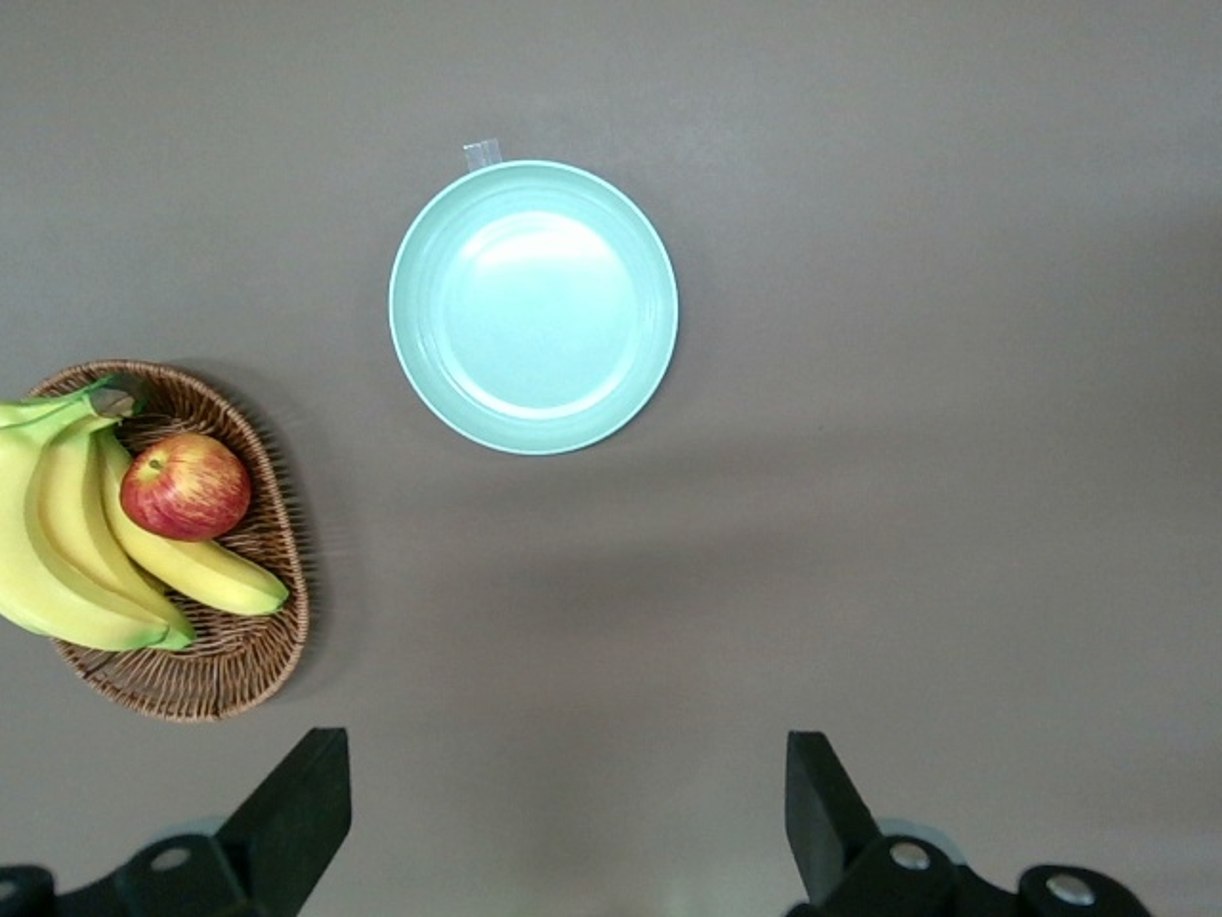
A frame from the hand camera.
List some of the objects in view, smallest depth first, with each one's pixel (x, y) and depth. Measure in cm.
yellow banana: [41, 591]; 45.9 cm
yellow banana: [73, 518]; 48.3 cm
red apple: [188, 486]; 48.7 cm
light blue plate: [533, 306]; 52.0 cm
yellow banana: [205, 572]; 52.2 cm
brown wicker basket: [233, 663]; 57.4 cm

